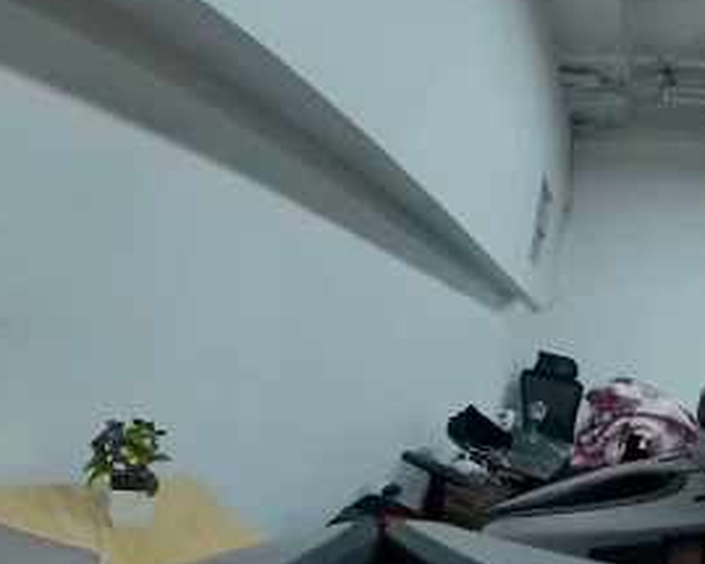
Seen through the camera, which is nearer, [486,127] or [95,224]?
[95,224]

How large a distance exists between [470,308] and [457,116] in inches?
39.71

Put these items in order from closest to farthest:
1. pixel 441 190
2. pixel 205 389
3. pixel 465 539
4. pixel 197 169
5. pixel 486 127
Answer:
pixel 465 539 → pixel 197 169 → pixel 205 389 → pixel 441 190 → pixel 486 127

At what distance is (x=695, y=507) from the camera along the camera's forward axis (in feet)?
0.318

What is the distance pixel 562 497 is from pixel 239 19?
26.55 inches

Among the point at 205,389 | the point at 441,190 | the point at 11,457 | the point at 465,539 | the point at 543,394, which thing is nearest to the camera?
the point at 465,539

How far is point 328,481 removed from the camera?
113.6 cm

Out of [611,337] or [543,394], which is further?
[611,337]

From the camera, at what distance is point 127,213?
60.0cm

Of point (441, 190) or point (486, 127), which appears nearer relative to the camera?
point (441, 190)

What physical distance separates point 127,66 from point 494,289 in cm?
203.3

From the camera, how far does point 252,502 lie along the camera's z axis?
88.5cm

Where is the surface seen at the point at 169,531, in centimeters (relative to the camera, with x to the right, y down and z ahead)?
(-27.4, 35.6, 48.1)

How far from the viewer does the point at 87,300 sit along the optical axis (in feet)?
1.843

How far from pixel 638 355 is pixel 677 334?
13.27 inches

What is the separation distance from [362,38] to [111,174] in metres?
0.554

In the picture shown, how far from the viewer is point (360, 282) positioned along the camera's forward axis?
3.762 feet

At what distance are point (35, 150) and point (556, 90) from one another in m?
2.915

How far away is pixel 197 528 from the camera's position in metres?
0.508

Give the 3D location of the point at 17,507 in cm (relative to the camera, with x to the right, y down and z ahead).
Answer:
(-47.2, 29.5, 40.1)

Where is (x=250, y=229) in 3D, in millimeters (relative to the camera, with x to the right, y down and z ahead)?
(-210, -110, 806)

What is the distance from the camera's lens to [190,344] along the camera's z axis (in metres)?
0.722

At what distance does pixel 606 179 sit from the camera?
113.48 inches
